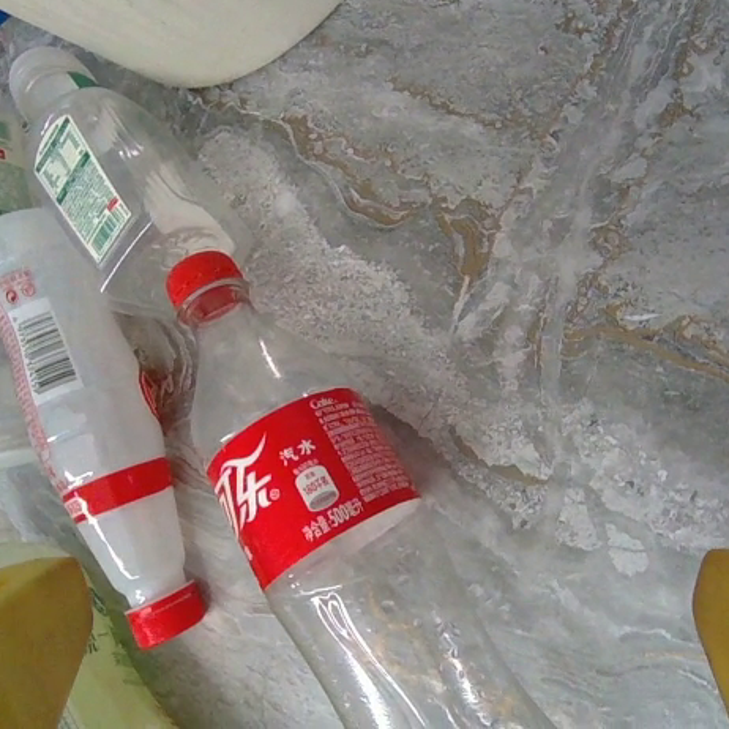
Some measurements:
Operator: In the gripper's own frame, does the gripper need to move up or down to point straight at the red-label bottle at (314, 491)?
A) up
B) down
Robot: B
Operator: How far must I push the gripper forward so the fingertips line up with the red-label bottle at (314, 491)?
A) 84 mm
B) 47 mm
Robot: A
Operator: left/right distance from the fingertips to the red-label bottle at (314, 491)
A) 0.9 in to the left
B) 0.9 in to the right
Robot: A
